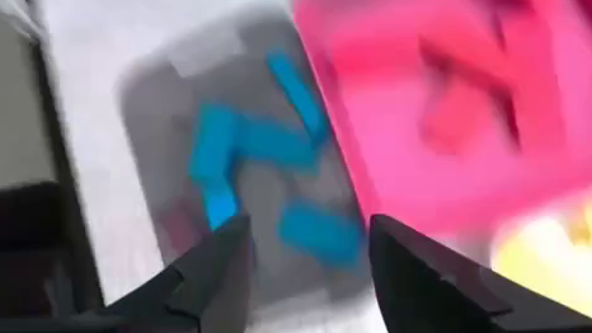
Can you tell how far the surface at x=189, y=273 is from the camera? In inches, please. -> 2.8 in
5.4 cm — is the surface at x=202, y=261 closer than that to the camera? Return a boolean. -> false
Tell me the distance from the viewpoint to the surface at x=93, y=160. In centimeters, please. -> 39.3 cm
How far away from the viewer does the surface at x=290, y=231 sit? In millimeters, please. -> 306 mm
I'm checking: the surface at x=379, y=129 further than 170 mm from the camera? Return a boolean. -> true
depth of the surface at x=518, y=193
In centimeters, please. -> 29.9 cm
